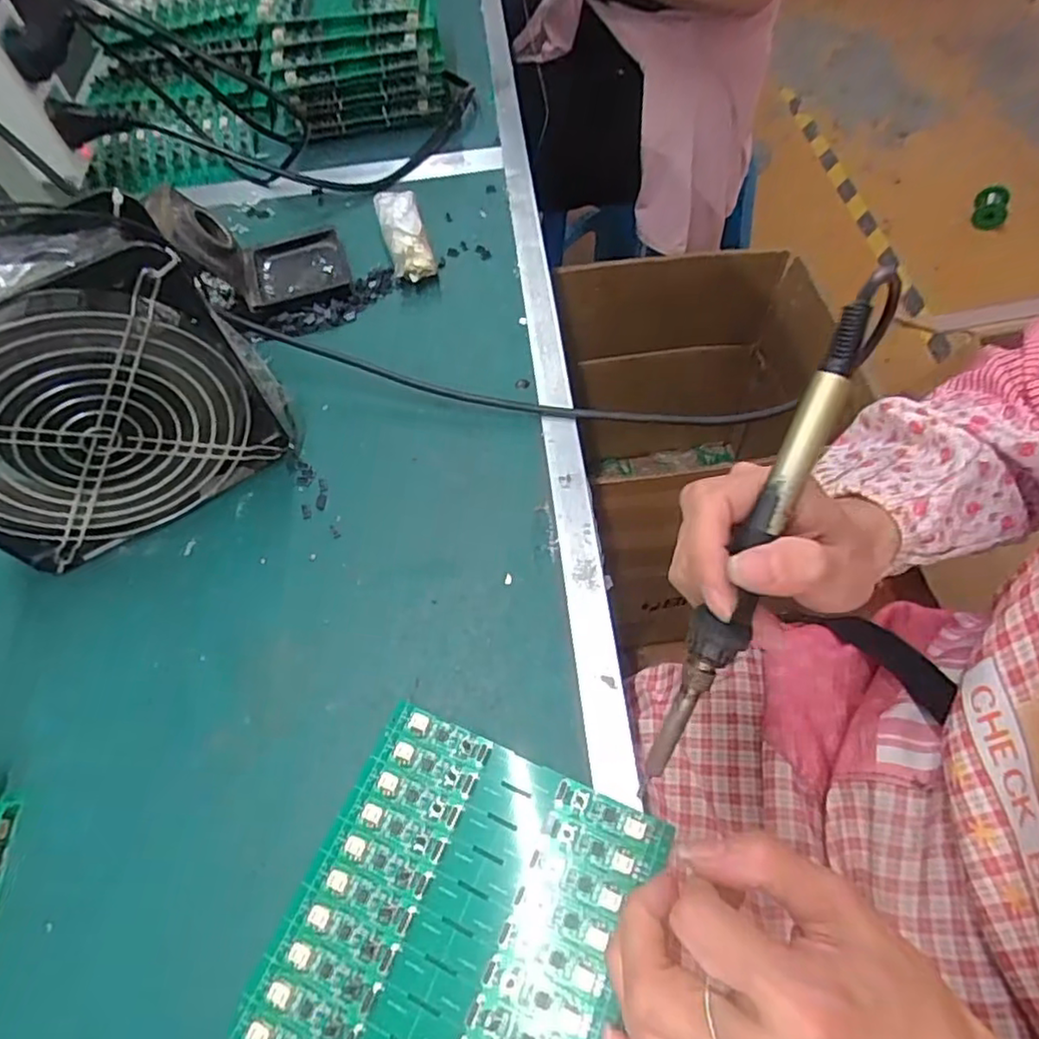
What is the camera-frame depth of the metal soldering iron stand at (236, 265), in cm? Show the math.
Edge pixels: (151, 218), (350, 271)
Actual size across the view ≈ 13.9 cm
Size in pixels = sqrt((350 - 151)^2 + (271 - 218)^2) = 206 px
Focal length ≈ 640 px
Distance = focal length * actual size / size in pixels = 640 * 13.9 / 206 = 43.2 cm
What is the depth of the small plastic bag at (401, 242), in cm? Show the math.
Edge pixels: (389, 191), (420, 282)
Actual size across the view ≈ 6.9 cm
Size in pixels = sqrt((420 - 389)^2 + (282 - 191)^2) = 96 px
Distance = focal length * actual size / size in pixels = 640 * 6.9 / 96 = 46.0 cm
